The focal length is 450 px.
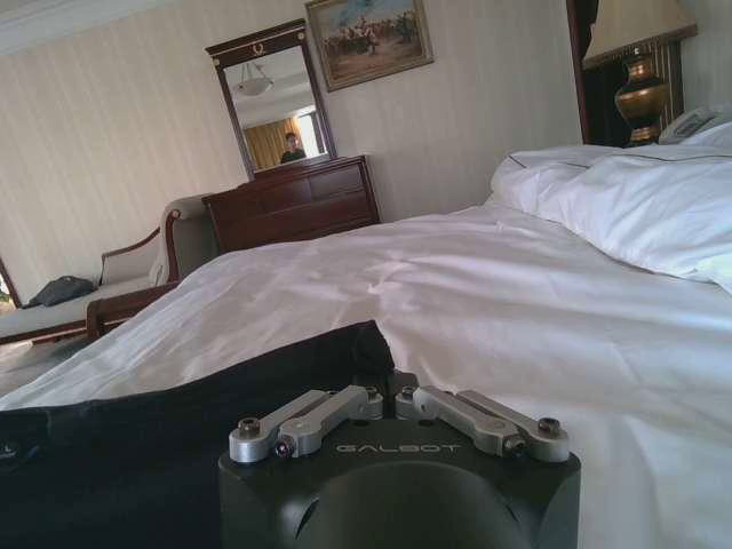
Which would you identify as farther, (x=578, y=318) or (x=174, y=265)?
(x=174, y=265)

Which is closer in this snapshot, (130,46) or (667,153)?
(667,153)

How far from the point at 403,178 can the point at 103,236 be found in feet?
8.254

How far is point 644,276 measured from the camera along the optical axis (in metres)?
0.539

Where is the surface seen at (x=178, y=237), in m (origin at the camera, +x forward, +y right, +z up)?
(2.959, -1.210, 0.268)

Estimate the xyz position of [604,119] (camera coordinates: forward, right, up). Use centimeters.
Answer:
(305.6, 166.8, 108.9)

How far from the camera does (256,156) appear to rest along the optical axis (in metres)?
3.411

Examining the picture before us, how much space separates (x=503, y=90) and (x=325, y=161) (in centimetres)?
138.7

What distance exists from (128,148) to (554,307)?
3761mm

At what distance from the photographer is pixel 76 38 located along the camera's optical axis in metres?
3.304

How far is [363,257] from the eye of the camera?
1061 millimetres

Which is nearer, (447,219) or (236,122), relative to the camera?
(447,219)

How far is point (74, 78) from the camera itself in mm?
3383

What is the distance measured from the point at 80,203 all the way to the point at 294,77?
2044 millimetres

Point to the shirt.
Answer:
[172,446]

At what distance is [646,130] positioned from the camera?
2019 millimetres

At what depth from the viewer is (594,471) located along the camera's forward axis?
28.6cm

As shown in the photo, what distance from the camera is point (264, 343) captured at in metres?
0.666
